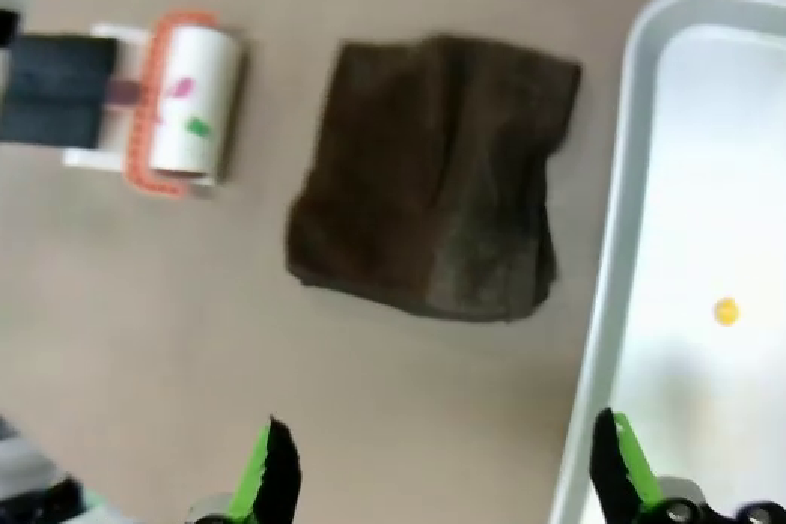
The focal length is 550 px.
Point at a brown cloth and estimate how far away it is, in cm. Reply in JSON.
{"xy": [429, 170], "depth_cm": 30.8}
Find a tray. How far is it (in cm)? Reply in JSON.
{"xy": [753, 149], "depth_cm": 25.3}
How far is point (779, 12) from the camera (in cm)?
23.0
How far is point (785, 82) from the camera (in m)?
0.245
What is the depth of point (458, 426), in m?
0.318
